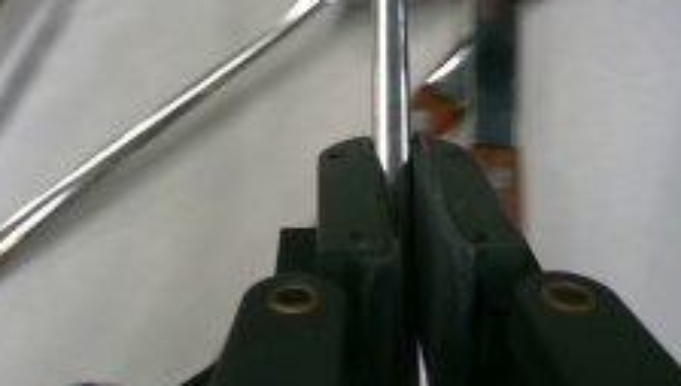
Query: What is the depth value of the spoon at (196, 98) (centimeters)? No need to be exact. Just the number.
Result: 19
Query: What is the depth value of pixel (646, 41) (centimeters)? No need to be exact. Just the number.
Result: 19
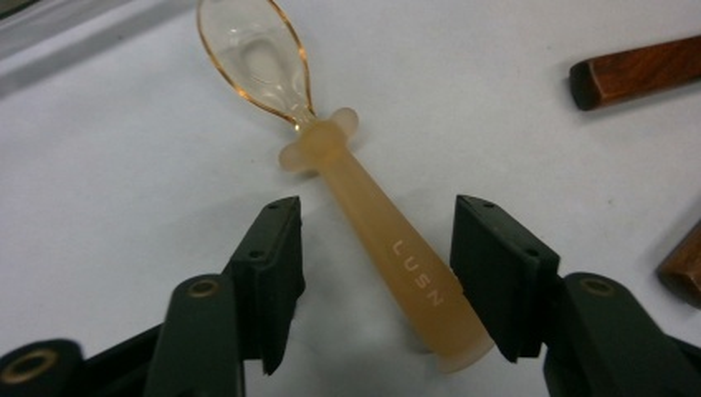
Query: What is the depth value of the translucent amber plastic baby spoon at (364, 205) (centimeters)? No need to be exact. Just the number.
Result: 10
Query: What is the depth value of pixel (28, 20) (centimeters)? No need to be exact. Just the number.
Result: 12
